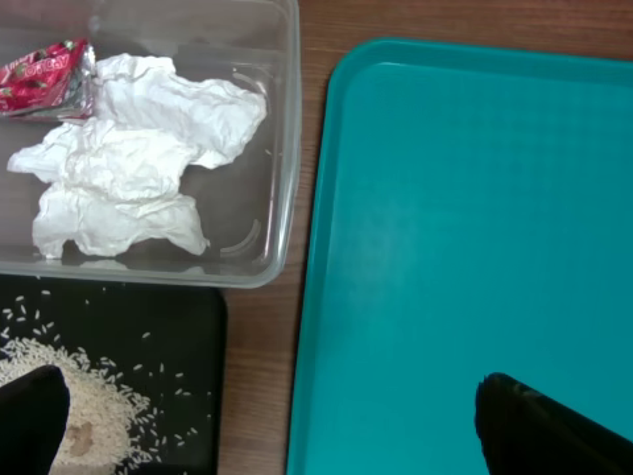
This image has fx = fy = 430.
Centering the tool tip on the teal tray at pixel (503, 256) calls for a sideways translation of 7.4 in right.
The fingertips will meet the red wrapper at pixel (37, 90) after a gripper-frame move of 7.0 in left, 1.3 in up and 10.4 in forward.
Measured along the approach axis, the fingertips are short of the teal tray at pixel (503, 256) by 9.3 in.
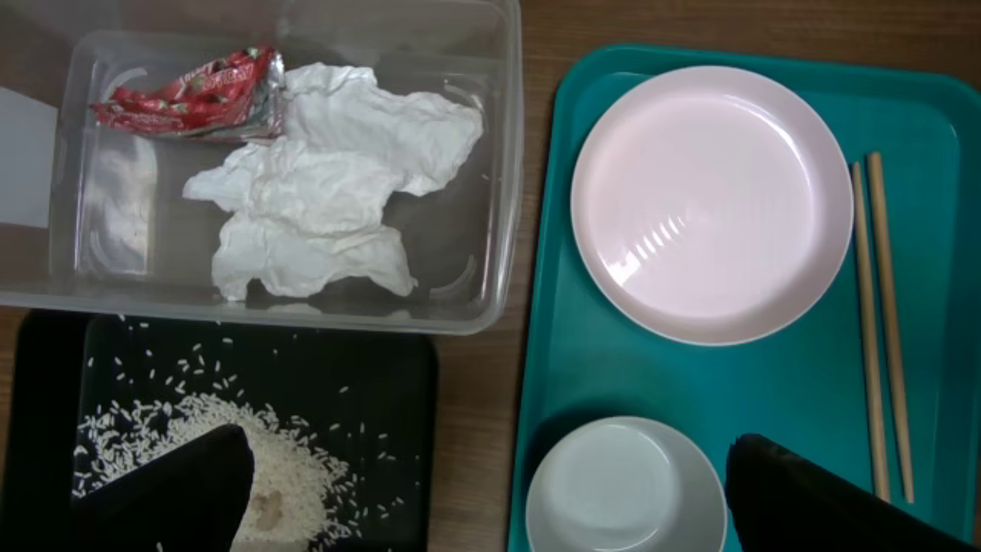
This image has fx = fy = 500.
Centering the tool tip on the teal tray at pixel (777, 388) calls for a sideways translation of 7.9 in right.
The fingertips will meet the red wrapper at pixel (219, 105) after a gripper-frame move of 6.9 in left, 1.3 in up and 10.4 in forward.
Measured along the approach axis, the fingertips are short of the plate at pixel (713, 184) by 10.7 in.
